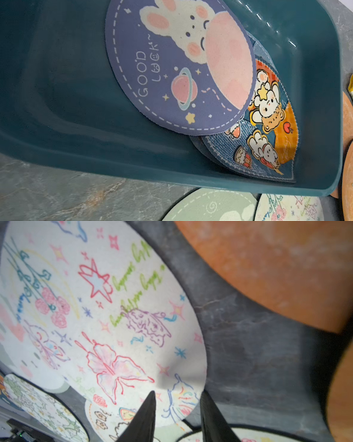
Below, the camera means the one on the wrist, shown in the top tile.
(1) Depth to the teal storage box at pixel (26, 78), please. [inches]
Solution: 7.1 in.
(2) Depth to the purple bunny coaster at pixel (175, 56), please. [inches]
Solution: 8.6 in.
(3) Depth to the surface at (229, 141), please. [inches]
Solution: 8.8 in.
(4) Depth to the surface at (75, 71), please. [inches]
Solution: 7.6 in.
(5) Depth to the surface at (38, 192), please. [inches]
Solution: 6.7 in.
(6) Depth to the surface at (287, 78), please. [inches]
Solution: 11.8 in.
